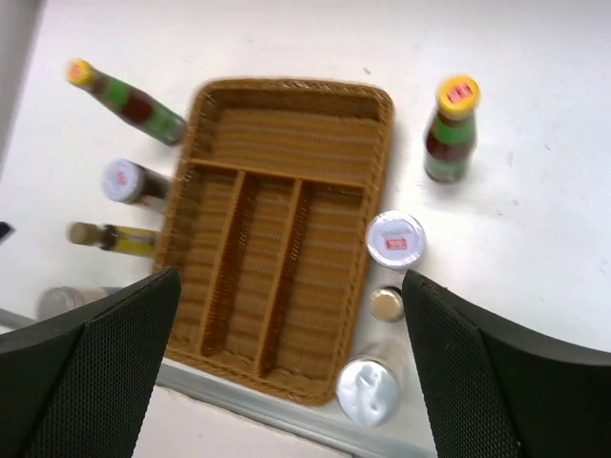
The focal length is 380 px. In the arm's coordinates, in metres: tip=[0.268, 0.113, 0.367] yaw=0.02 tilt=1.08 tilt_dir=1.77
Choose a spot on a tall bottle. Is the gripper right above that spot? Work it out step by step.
Tall bottle: pixel (119, 239)
Where the gripper would land: (387, 289)
Error right in the image ~ -0.348 m
Error up in the image ~ 0.068 m
Image right, in the arm's axes = (cos(yaw), sin(yaw)) = (cos(0.02), sin(0.02)) = (1.000, 0.020)
Image up, in the arm's axes = (-sin(yaw), cos(yaw)) = (-0.020, 1.000)
Move = error right * image right + error up * image up = -0.348 * (1.000, 0.020) + 0.068 * (-0.020, 1.000) = (-0.349, 0.061) m
Goal = tip + move = (0.268, 0.113) + (-0.349, 0.061) = (-0.081, 0.174) m
Distance to move = sqrt((-0.349)**2 + 0.061**2) = 0.354 m
Lined up (within 0.02 m)? 0.354 >= 0.02, so no
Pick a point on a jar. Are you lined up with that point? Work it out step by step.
Jar: pixel (130, 183)
Where the gripper would land: (387, 289)
Error right in the image ~ -0.337 m
Error up in the image ~ 0.146 m
Image right, in the arm's axes = (cos(yaw), sin(yaw)) = (cos(0.02), sin(0.02)) = (1.000, 0.020)
Image up, in the arm's axes = (-sin(yaw), cos(yaw)) = (-0.020, 1.000)
Move = error right * image right + error up * image up = -0.337 * (1.000, 0.020) + 0.146 * (-0.020, 1.000) = (-0.340, 0.139) m
Goal = tip + move = (0.268, 0.113) + (-0.340, 0.139) = (-0.072, 0.252) m
Distance to move = sqrt((-0.340)**2 + 0.139**2) = 0.367 m
Lined up (within 0.02 m)? 0.367 >= 0.02, so no
